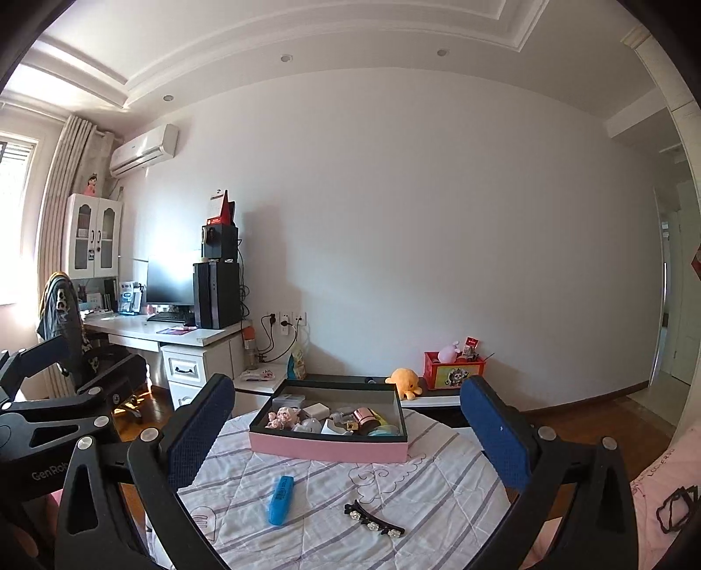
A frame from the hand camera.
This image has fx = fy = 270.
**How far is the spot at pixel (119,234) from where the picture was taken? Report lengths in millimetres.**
The camera is 1793 millimetres from the spot at pixel (119,234).

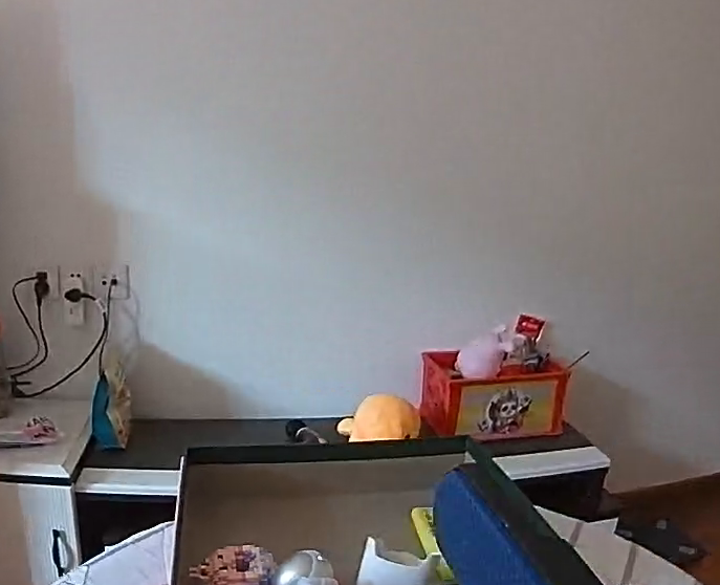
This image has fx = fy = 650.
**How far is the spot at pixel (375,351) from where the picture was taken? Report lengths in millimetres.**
The camera is 1621 millimetres from the spot at pixel (375,351).

